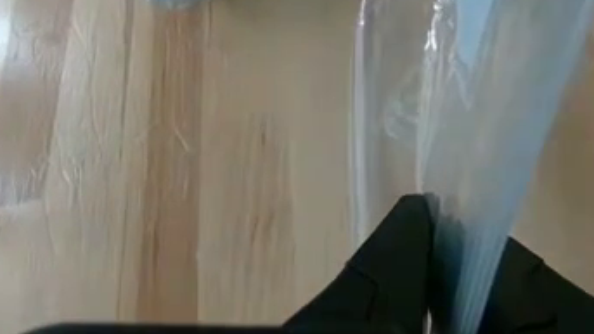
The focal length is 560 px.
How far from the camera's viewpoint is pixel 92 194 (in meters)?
0.282

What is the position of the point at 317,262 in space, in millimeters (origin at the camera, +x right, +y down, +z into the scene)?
(9, 37, 225)

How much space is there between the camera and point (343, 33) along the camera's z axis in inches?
10.10

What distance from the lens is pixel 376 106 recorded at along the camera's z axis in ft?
0.778

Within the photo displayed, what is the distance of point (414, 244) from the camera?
0.266 feet

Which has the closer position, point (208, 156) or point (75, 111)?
point (208, 156)

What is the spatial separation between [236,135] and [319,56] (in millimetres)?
53

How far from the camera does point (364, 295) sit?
6.7 centimetres

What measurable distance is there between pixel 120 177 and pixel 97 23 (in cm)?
10.0

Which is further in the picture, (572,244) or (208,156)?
(208,156)

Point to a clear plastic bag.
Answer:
(503,16)

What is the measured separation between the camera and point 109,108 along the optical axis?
29.7 centimetres

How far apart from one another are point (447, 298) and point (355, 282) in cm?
2.0

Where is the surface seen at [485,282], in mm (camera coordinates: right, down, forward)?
(23, 14, 68)

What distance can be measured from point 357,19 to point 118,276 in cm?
15.6

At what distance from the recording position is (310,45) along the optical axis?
0.857 feet

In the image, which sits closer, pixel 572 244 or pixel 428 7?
pixel 572 244

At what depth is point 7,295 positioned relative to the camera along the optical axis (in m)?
0.282
